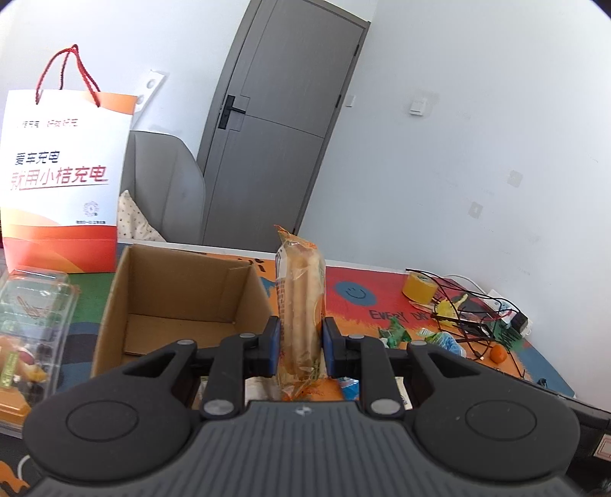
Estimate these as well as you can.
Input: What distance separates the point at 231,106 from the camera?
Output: 162.8 centimetres.
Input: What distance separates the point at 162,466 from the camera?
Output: 3.8 centimetres.
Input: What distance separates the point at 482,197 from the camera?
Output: 87.3 centimetres.
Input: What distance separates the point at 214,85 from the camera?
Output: 152.2 centimetres.
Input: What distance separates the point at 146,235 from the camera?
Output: 81.1 centimetres.
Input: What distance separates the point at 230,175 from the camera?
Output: 186.3 centimetres.
